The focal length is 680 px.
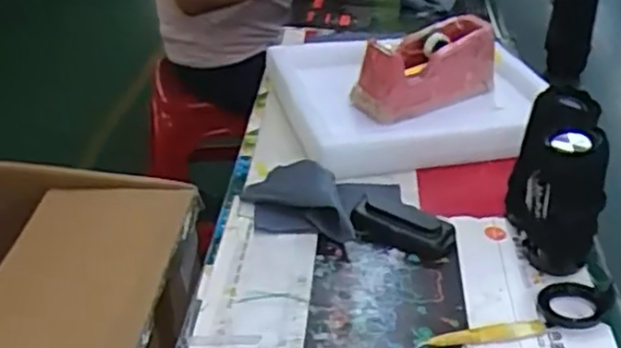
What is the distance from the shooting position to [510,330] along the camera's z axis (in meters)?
0.605

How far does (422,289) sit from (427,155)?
0.220m

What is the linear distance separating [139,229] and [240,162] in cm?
17.2

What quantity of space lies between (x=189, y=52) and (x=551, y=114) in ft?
3.478

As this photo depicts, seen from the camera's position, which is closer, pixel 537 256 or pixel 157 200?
pixel 537 256

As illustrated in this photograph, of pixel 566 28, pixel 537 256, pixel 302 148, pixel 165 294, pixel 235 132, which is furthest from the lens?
pixel 235 132

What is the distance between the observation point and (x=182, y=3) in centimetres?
143.7

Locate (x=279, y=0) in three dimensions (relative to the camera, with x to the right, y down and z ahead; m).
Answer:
(-0.068, -0.384, 1.524)

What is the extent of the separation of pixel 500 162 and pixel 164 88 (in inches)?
42.88

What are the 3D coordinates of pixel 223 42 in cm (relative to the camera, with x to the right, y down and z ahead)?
(-19.4, -29.1, 153.3)

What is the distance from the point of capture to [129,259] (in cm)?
89.0

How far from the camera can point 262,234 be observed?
71.6 cm

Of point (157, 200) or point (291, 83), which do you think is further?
point (291, 83)

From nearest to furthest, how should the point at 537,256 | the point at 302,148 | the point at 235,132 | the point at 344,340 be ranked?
1. the point at 344,340
2. the point at 537,256
3. the point at 302,148
4. the point at 235,132

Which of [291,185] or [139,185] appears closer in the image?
[291,185]

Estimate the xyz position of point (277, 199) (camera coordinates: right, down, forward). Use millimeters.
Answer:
(-35, 28, 733)

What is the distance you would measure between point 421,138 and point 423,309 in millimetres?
256

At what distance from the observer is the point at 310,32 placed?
118.5 cm

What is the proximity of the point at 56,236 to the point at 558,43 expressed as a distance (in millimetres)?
780

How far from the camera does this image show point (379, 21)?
1.285 m

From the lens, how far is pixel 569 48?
104.0cm

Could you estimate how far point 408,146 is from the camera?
2.684ft

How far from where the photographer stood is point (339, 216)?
2.280 feet
